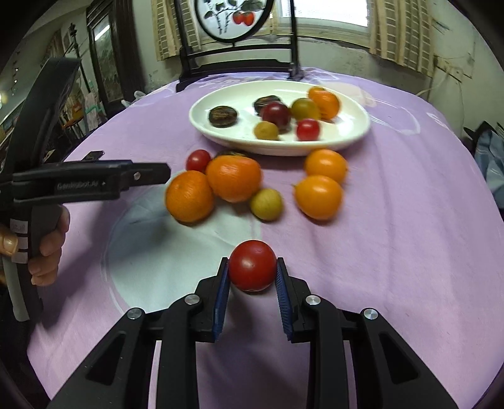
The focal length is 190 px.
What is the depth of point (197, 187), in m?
0.143
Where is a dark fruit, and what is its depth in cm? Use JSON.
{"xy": [275, 112], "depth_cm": 20.7}
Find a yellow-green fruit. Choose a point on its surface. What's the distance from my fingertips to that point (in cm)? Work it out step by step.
Where the fingertips would meet: pixel (254, 267), depth ≈ 12.9 cm
Yellow-green fruit: pixel (266, 205), depth ≈ 14.3 cm
Forward = object depth - fingertip depth = 14.3 - 12.9 = 1.4 cm
Right of the fingertips ≈ 0.9 cm
Down from the fingertips ≈ -4.3 cm
Straight-line distance = √(forward² + right² + down²) = √(1.4² + 0.9² + (-4.3)²) = 4.6 cm
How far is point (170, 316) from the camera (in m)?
0.064
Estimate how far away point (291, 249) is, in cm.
14.0
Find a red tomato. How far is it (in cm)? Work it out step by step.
Location: (252, 261)
Edge pixels: (252, 240), (252, 291)
Size in the image = 291 - 240 = 51 px
Actual size ≈ 3.1 cm
Distance from the camera = focal length × actual size / size in the image = 190 × 3.1 / 51 = 11.5 cm
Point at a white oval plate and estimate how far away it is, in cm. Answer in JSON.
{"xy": [349, 126], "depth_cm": 23.0}
